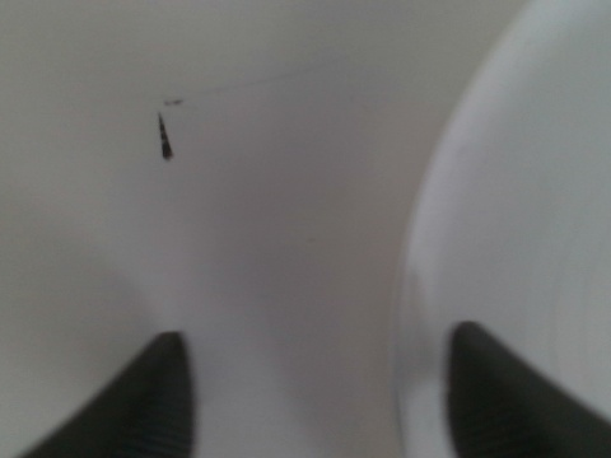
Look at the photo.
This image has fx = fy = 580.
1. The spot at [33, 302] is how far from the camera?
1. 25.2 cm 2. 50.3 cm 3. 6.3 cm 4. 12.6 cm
4. 12.6 cm
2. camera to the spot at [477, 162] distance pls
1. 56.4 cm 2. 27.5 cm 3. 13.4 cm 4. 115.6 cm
3. 13.4 cm
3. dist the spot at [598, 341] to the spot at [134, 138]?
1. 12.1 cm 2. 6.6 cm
1. 12.1 cm
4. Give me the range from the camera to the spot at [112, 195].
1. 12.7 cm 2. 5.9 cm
1. 12.7 cm
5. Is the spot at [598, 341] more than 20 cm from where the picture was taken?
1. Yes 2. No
2. No
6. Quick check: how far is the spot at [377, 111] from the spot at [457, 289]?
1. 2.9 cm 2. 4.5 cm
2. 4.5 cm
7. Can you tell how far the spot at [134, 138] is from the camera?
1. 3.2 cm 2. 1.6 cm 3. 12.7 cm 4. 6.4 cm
3. 12.7 cm
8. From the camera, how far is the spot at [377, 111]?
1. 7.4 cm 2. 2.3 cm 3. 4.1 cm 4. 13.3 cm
4. 13.3 cm
